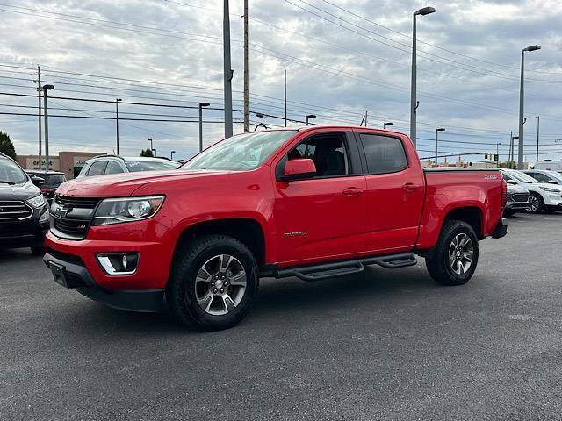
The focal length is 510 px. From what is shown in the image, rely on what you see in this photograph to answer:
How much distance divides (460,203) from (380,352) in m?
3.01

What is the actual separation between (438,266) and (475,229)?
3.17 ft

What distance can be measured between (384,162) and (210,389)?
3402mm

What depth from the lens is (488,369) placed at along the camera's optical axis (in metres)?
3.61

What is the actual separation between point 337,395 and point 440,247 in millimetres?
3484

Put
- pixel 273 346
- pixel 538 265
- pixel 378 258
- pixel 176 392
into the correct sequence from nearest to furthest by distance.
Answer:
pixel 176 392 < pixel 273 346 < pixel 378 258 < pixel 538 265

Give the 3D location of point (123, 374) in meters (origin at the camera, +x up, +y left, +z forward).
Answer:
(-1.15, 1.11, 3.54)

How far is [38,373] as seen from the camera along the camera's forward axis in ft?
11.7

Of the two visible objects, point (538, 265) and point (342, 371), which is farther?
point (538, 265)

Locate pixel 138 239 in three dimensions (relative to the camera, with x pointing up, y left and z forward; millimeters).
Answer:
(-228, 1140, 4039)

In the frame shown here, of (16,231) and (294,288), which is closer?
(294,288)

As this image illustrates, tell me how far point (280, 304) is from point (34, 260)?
5095 millimetres

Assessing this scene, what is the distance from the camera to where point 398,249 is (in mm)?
5777

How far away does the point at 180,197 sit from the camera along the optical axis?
4215mm

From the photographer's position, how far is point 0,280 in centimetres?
679

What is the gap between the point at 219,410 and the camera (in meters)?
2.99

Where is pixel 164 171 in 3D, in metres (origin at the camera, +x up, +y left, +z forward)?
(0.38, 1.13, 4.89)

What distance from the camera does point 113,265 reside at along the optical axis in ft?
13.2

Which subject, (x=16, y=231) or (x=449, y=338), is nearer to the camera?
(x=449, y=338)

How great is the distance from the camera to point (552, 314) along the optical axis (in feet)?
16.6

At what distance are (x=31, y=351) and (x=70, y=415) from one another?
131 cm

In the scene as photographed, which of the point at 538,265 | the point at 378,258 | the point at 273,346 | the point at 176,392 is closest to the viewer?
the point at 176,392

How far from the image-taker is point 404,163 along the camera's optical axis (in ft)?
19.5
